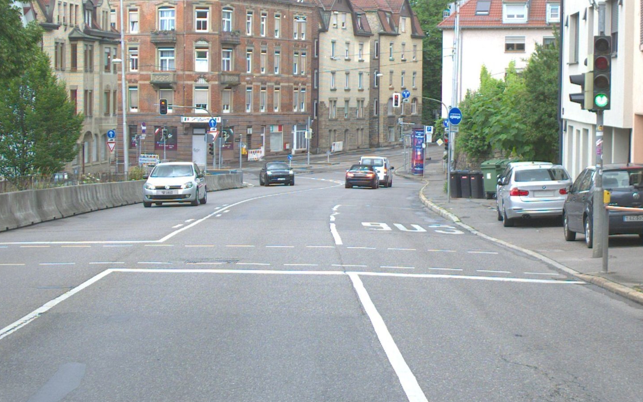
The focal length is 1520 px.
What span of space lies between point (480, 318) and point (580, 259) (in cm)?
985

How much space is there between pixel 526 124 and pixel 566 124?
1807 mm

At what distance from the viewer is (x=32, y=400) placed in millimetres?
9891

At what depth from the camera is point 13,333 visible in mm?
13503

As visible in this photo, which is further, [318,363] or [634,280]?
[634,280]

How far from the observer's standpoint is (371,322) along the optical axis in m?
14.9

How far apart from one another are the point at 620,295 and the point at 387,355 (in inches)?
304

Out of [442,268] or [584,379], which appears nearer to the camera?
[584,379]

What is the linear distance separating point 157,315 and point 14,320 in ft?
4.80

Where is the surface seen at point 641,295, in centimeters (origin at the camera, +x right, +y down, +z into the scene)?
(392, 115, 1865)

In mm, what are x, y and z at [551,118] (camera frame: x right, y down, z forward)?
(7133, -2543, 47173)

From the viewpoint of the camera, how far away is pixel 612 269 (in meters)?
23.0

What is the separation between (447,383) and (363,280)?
30.6 feet

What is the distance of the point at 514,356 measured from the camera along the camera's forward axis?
12.5 meters

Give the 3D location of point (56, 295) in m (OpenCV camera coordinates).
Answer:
(-3.00, 1.06, 17.22)

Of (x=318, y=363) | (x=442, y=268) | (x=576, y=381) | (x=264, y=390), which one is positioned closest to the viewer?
(x=264, y=390)

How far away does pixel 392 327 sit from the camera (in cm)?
1460

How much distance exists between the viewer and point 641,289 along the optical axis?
765 inches

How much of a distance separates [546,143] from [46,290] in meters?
31.9

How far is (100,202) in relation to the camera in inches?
1808

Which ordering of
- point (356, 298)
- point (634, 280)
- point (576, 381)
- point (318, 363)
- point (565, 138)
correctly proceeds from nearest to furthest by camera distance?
point (576, 381) < point (318, 363) < point (356, 298) < point (634, 280) < point (565, 138)

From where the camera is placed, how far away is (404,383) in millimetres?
10752

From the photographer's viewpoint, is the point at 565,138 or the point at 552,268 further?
the point at 565,138
